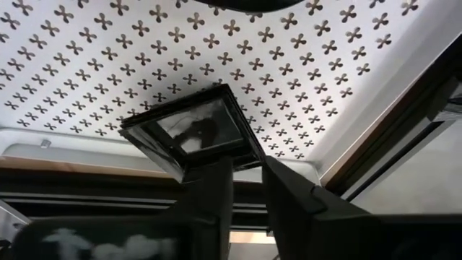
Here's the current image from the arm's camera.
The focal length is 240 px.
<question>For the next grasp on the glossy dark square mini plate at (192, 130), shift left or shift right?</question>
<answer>left</answer>
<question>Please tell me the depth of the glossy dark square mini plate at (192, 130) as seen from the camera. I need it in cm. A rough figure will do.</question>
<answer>13</answer>
